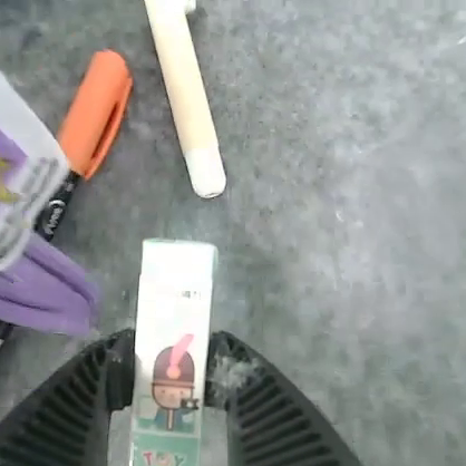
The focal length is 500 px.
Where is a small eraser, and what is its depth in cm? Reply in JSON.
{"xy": [175, 291], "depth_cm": 12.2}
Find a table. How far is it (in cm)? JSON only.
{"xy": [392, 220], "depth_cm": 18.0}
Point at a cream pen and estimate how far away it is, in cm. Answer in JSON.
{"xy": [183, 90], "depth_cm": 17.2}
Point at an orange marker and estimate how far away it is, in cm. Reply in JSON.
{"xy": [86, 120], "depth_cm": 16.3}
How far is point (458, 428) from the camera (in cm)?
17.2
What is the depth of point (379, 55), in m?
0.19
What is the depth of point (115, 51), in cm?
18.4
